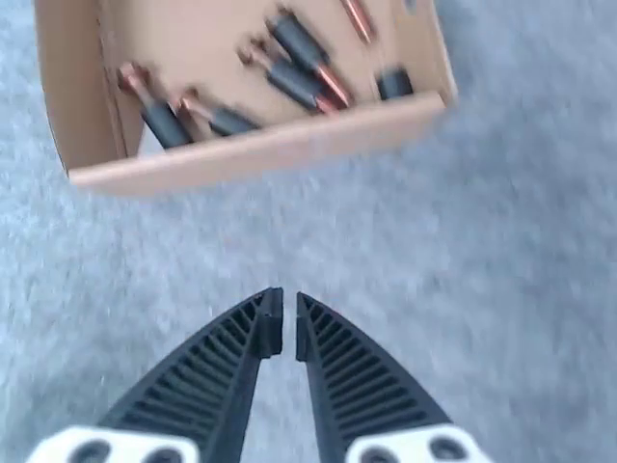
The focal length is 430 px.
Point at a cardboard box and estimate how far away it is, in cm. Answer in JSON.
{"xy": [180, 38], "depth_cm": 28.2}
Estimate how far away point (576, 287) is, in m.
0.258
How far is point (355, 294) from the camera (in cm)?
26.7
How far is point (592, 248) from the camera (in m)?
0.259
